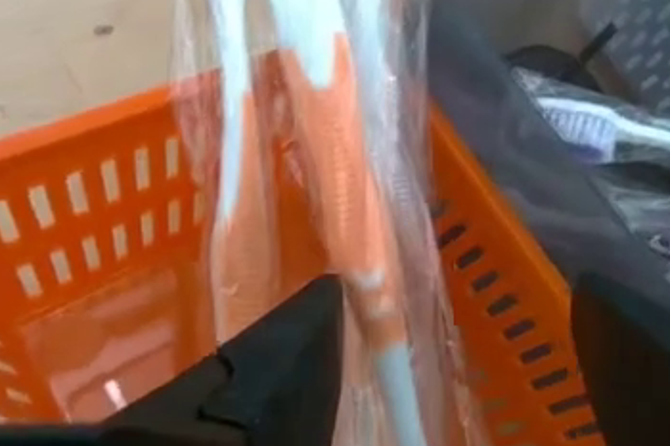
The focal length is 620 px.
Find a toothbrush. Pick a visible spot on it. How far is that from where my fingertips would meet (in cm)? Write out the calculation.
Where the fingertips would meet: at (454, 294), depth: about 11.0 cm
Toothbrush: at (318, 66), depth: about 12.1 cm
Forward = object depth - fingertip depth = 12.1 - 11.0 = 1.1 cm
Right of the fingertips: about -2.5 cm
Down from the fingertips: about -4.2 cm
Total distance = sqrt(forward^2 + right^2 + down^2) = sqrt(1.1^2 + (-2.5)^2 + (-4.2)^2) = 5.0 cm
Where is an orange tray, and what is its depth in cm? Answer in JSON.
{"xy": [23, 240], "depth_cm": 12.7}
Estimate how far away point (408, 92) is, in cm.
12.9
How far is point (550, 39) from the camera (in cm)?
26.3
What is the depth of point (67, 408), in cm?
14.3
